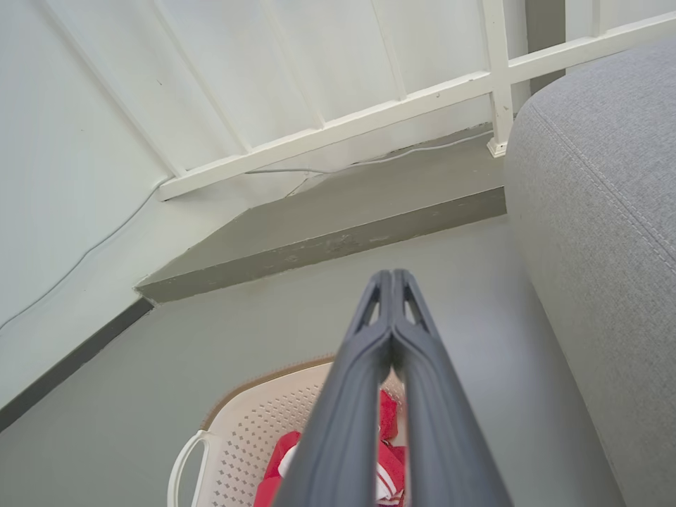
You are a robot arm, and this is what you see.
Q1. what is distance of the spot at [671, 172] to the camera
In inches, please. Number only.
A1. 8.4

Q2. From the camera, how far is the spot at [432, 25] in inches? Number only.
A2. 32.3

Q3. Say the depth of the spot at [547, 72]. In inches, please. Number only.
A3. 25.9

Q4. How far into the scene is the spot at [242, 287], counting from the camera in inches? Number only.
A4. 36.5

Q5. What depth does the camera see the spot at [655, 425] at in inches? Number only.
A5. 7.6

